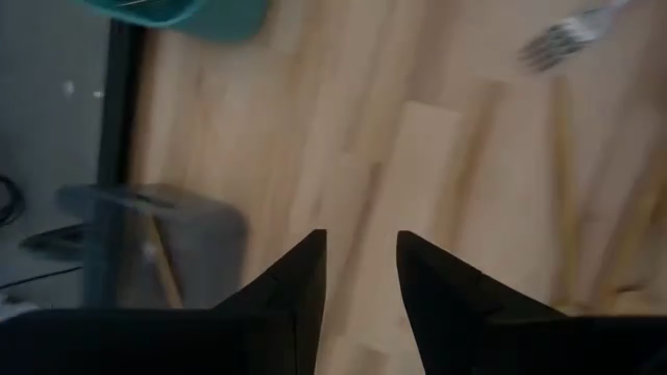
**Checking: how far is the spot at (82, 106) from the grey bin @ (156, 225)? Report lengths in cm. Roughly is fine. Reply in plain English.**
14 cm

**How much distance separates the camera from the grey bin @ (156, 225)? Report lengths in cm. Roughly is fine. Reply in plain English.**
The depth is 33 cm.

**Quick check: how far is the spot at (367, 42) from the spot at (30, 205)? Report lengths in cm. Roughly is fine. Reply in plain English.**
Straight line: 41 cm.

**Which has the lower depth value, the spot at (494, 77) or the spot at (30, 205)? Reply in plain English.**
That's the spot at (494, 77).

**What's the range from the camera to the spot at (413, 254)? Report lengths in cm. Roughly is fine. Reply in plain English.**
That's 9 cm.

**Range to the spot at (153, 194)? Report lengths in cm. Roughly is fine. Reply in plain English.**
Depth: 31 cm.

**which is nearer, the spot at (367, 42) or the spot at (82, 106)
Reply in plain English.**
The spot at (367, 42) sits closer.

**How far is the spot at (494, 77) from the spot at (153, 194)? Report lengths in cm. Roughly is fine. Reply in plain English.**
30 cm

